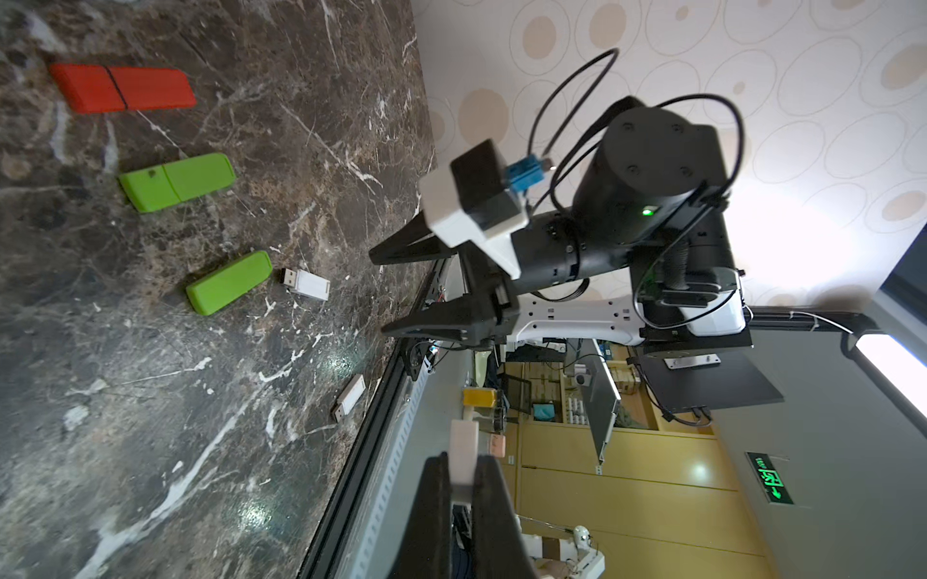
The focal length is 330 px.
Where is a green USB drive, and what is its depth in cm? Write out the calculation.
Pixel: (230, 282)
Endpoints: (191, 304), (270, 262)
Apparent size = √((270 − 191)² + (304 − 262)²) = 89 px
Real size ≈ 5.5 cm
Distance from the camera = focal length × real size ÷ apparent size = 330 × 5.5 ÷ 89 = 20.4 cm
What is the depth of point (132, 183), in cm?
15.4
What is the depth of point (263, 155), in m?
0.238
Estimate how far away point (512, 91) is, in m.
0.625
